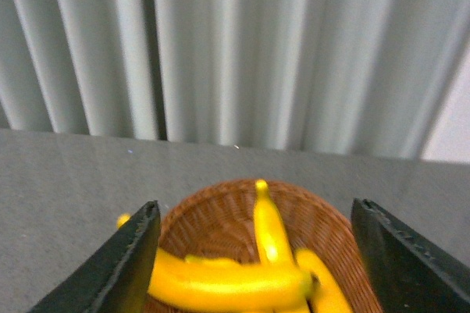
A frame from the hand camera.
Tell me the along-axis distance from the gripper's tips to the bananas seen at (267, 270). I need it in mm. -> 132 mm
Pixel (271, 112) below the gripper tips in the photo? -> No
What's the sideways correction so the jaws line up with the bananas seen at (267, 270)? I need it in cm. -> Right: 4.0 cm
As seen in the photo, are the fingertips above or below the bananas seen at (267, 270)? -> Above
